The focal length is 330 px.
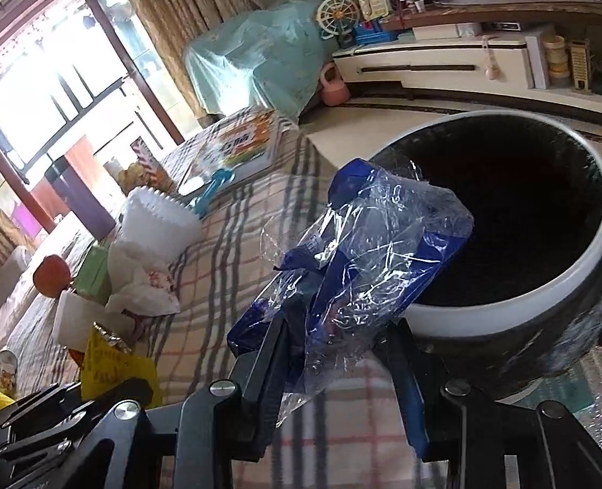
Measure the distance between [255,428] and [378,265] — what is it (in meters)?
0.063

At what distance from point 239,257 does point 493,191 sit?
0.237 meters

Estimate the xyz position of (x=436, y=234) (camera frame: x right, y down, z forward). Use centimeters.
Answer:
(4.5, -0.3, 10.3)

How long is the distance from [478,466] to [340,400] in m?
0.120

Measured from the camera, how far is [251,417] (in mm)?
72

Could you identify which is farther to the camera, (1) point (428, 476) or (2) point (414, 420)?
(1) point (428, 476)

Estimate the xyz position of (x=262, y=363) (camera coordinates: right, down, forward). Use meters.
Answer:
(-0.011, 0.034, 0.091)

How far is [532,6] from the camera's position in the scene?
2.296 ft

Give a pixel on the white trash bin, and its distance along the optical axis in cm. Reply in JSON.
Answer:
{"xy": [517, 302], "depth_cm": 12.2}

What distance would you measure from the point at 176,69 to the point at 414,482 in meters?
2.706

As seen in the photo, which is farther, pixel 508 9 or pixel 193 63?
pixel 193 63

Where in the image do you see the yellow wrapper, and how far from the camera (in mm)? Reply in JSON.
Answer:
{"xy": [115, 366], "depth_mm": 165}

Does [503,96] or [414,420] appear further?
[503,96]

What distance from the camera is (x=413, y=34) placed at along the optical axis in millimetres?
1253

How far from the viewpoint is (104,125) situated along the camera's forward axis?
3288mm

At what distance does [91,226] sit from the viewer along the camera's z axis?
590 millimetres

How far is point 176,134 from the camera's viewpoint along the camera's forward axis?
2.562 meters

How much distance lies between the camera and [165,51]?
206.4 cm

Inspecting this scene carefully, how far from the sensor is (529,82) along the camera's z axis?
90.0 cm
